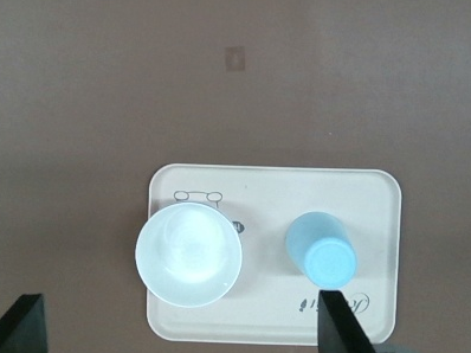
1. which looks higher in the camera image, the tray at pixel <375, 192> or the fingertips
The tray at pixel <375, 192>.
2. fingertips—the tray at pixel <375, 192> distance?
44.8 cm.
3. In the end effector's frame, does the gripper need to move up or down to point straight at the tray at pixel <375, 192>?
Down.
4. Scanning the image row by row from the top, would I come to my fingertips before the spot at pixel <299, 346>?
Yes.
